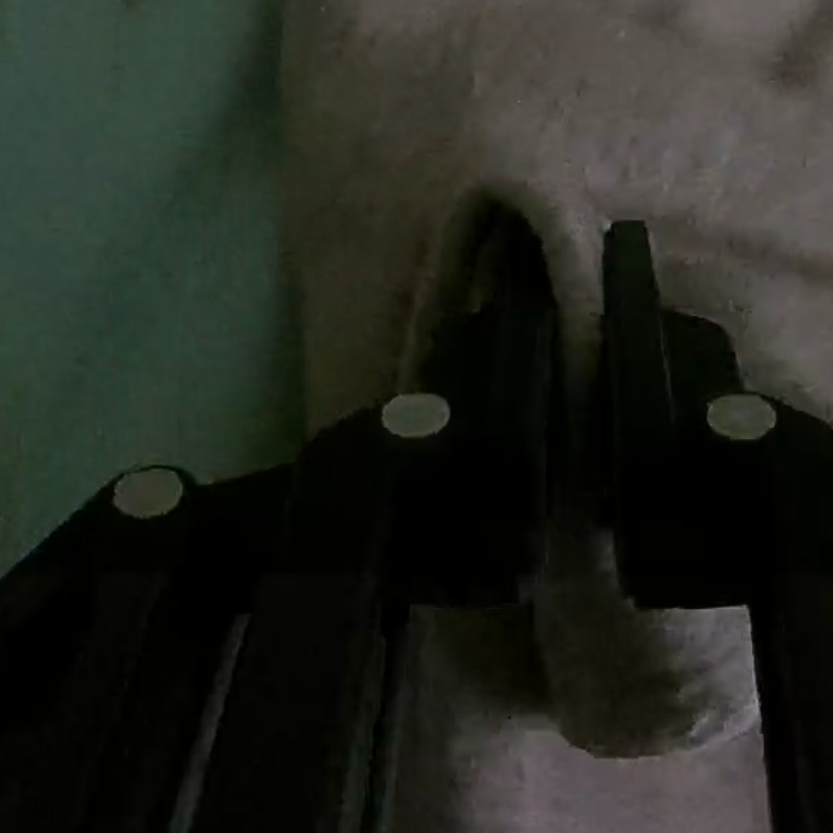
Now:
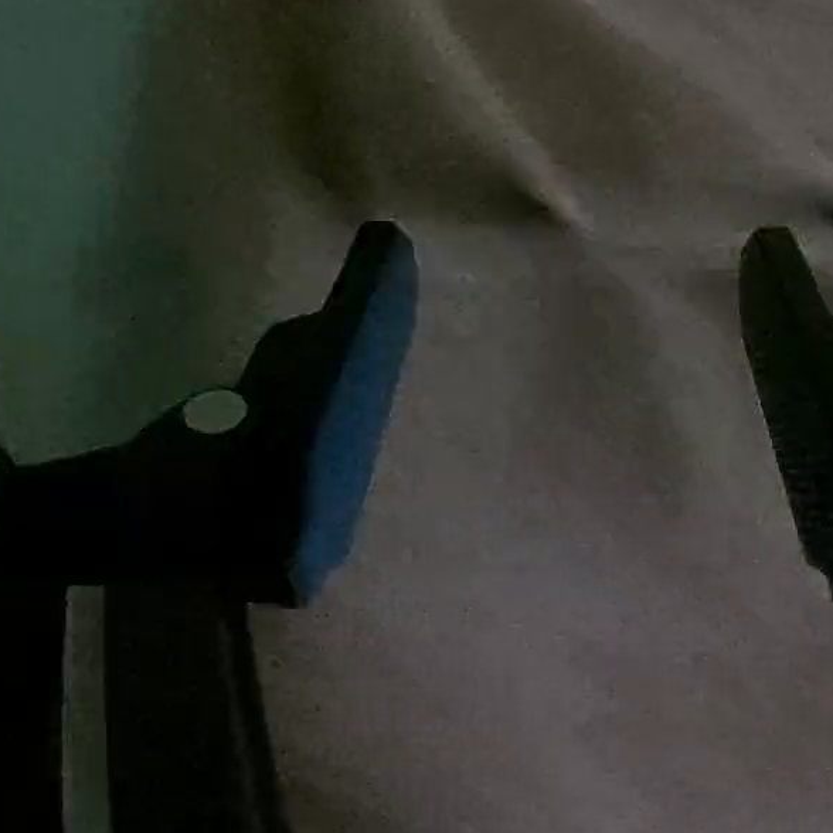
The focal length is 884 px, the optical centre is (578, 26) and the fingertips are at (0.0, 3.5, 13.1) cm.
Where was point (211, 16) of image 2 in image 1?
[338, 385]
